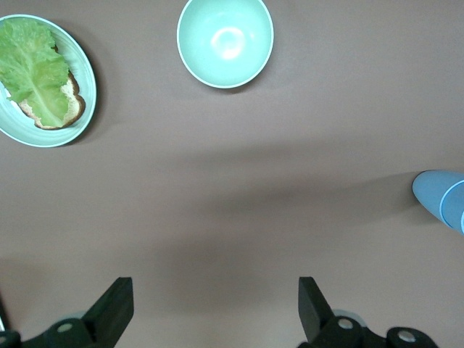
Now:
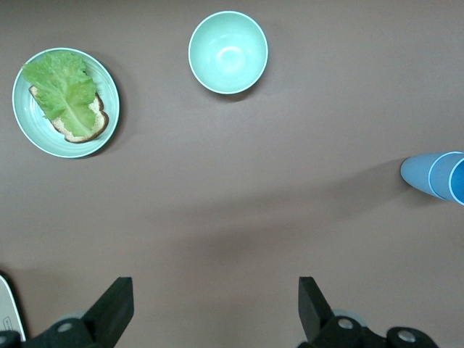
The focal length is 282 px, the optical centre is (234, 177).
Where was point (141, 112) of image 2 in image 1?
[123, 98]
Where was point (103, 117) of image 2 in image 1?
[78, 103]
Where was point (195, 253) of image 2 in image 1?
[179, 255]
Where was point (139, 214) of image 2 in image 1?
[120, 211]
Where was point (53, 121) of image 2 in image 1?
[20, 103]
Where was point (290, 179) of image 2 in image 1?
[288, 185]
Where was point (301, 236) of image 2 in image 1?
[295, 246]
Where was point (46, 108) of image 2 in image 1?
[11, 87]
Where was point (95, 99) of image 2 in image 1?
[68, 81]
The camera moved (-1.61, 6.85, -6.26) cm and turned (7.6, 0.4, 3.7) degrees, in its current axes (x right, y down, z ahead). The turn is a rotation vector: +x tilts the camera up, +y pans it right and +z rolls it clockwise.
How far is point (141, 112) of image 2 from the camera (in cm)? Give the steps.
Match in image 1: (123, 98)
Lens distortion: small
Corrected for the turn = (123, 98) rotated by (-7.6, -0.4, -3.7) degrees = (120, 144)
Disparity in y = 144 − 112 = 32 px
Pixels from centre = 144 − 177 = -33 px
Depth = (focal length × move down − pixels from centre × move ahead) ÷ disparity = (282 × 6.85 − (-33) × (-6.26)) ÷ 32 = (1931.7 − 206.58) ÷ 32 = 1725.12 ÷ 32 = 53.9 cm
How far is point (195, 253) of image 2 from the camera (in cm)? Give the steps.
Match in image 1: (179, 255)
Lens distortion: small
Corrected for the turn = (179, 255) rotated by (-7.6, -0.4, -3.7) degrees = (181, 301)
Disparity in y = 301 − 253 = 48 px
Pixels from centre = 301 − 177 = 124 px
Depth = (focal length × move down − pixels from centre × move ahead) ÷ disparity = (282 × 6.85 − 124 × (-6.26)) ÷ 48 = (1931.7 − (-776.24)) ÷ 48 = 2707.94 ÷ 48 = 56.4 cm
